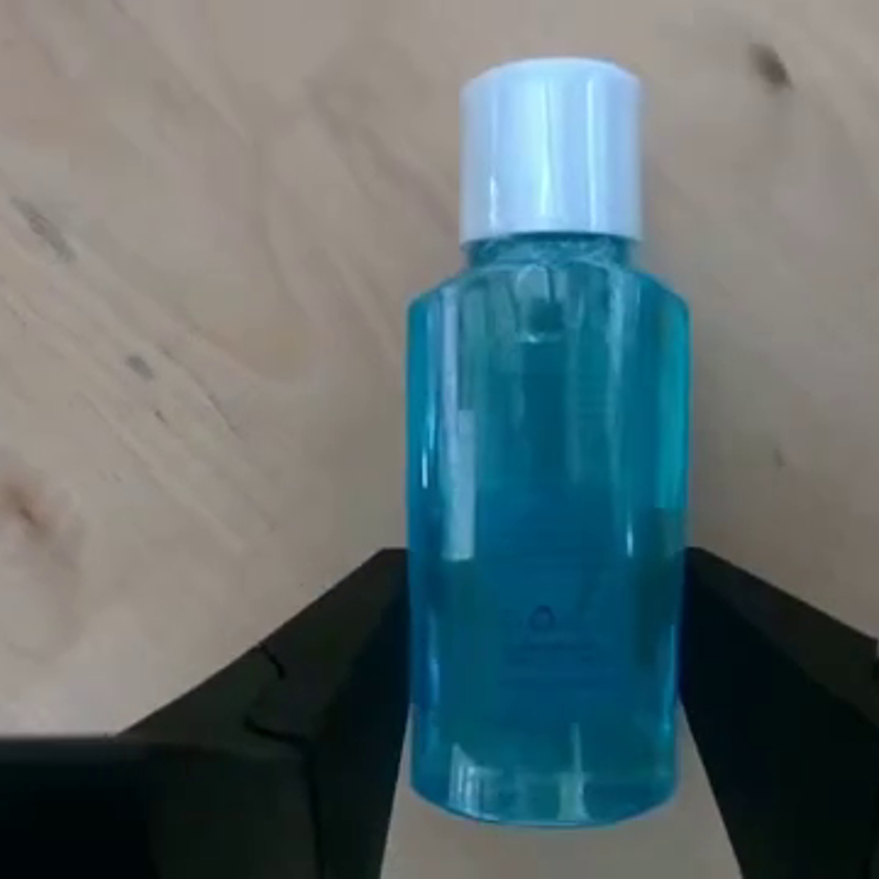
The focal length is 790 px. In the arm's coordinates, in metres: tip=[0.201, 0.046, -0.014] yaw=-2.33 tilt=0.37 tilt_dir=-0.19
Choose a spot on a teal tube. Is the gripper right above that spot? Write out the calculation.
Teal tube: pixel (543, 538)
Where the gripper would land: (539, 575)
Offset right in the image ~ 0.002 m
Offset up in the image ~ 0.008 m
Image right, in the arm's axes = (cos(yaw), sin(yaw)) = (cos(-2.33), sin(-2.33)) = (-0.688, -0.725)
Image up, in the arm's axes = (-sin(yaw), cos(yaw)) = (0.725, -0.688)
Move = offset right * image right + offset up * image up = 0.002 * (-0.688, -0.725) + 0.008 * (0.725, -0.688) = (0.004, -0.007) m
New position = tip + move = (0.201, 0.046) + (0.004, -0.007) = (0.205, 0.039) m
Distance to move = sqrt(0.004**2 + (-0.007)**2) = 0.008 m
Lined up (within 0.02 m)? 0.008 < 0.02, so yes
